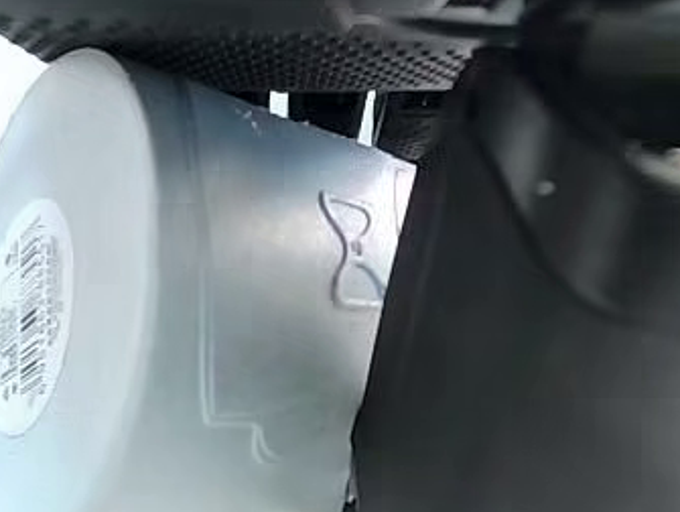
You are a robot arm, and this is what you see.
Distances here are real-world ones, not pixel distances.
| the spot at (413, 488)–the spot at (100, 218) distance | 1.8 inches |
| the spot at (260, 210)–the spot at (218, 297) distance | 0.5 inches |
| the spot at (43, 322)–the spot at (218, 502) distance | 1.2 inches |
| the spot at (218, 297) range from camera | 2.5 inches |
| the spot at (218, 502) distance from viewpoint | 2.7 inches |
